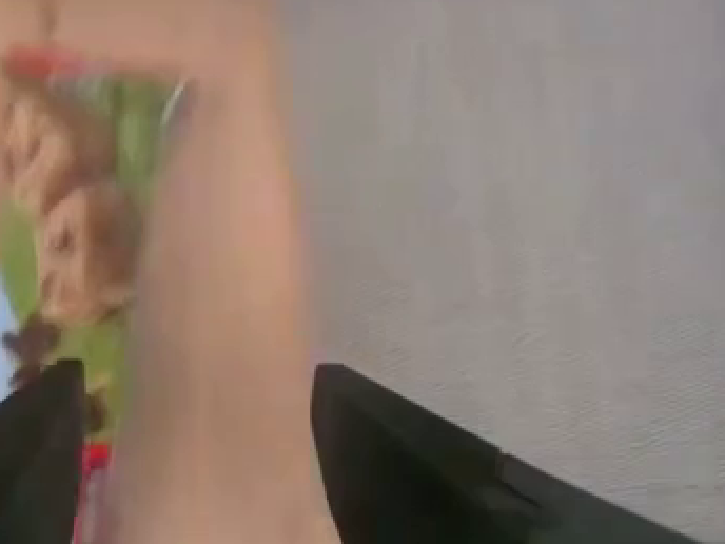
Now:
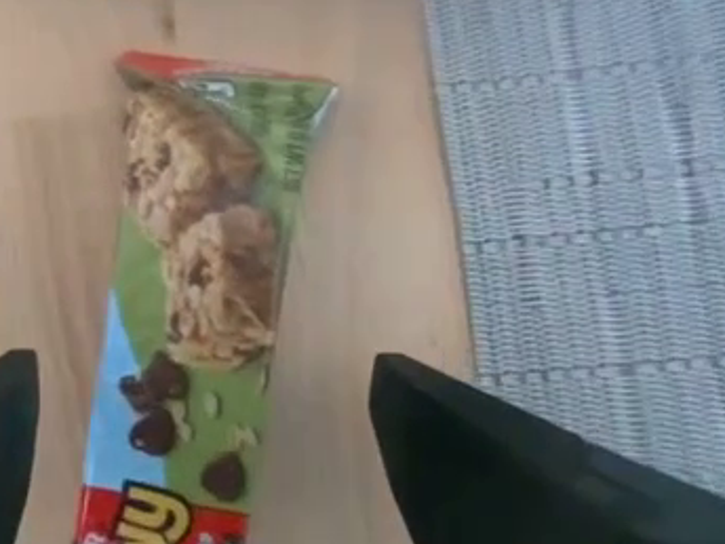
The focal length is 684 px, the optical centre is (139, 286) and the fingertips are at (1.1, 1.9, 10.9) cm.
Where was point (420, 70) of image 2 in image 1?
[264, 64]
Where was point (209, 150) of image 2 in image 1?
[74, 141]
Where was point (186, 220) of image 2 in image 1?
[54, 200]
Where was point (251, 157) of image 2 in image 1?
[110, 146]
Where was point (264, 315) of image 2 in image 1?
[122, 277]
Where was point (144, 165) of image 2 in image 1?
[19, 153]
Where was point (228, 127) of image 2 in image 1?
[91, 120]
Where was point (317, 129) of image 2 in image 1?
[167, 120]
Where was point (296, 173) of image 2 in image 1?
[147, 159]
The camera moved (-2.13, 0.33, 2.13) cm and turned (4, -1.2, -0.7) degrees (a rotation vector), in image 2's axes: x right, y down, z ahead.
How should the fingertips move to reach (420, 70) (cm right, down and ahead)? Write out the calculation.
In image 1: (264, 64)
Lens distortion: small
Corrected for the turn = (264, 64) rotated by (-4, 1.2, 0.7) degrees = (279, 117)
Parallax in x = 279 - 420 = -141 px
Pixels from centre = 279 - 139 = 140 px
Depth = (focal length × move right - pixels from centre × move ahead) / parallax = (684 × (-2.13) - 140 × 2.13) / (-141) = (-1456.92 - 298.2) / (-141) = -1755.12 / (-141) = 12.4 cm
Right of the camera = (x - centre x) × depth / focal length = (420 - 139) × 12.4 / 684 = 5.1 cm
Down from the camera = (y - centre y) × depth / focal length = (70 - 286) × 12.4 / 684 = -3.9 cm
Offset = (right, down, depth) - fingertips = (5.1, -3.9, 12.4) - (1.1, 1.9, 10.9) = (4.0, -5.8, 1.5) cm
Between the fingers? no
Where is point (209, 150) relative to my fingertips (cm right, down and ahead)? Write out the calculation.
In image 1: (74, 141)
Lens distortion: small
Corrected for the turn = (74, 141) rotated by (-4, 1.2, 0.7) degrees = (91, 190)
Parallax in x = 91 - 209 = -118 px
Pixels from centre = 91 - 139 = -48 px
Depth = (focal length × move right - pixels from centre × move ahead) / parallax = (684 × (-2.13) - (-48) × 2.13) / (-118) = (-1456.92 - (-102.24)) / (-118) = -1354.68 / (-118) = 11.5 cm
Right of the camera = (x - centre x) × depth / focal length = (209 - 139) × 11.5 / 684 = 1.2 cm
Down from the camera = (y - centre y) × depth / focal length = (150 - 286) × 11.5 / 684 = -2.3 cm
Offset = (right, down, depth) - fingertips = (1.2, -2.3, 11.5) - (1.1, 1.9, 10.9) = (0.1, -4.2, 0.6) cm
Between the fingers? no
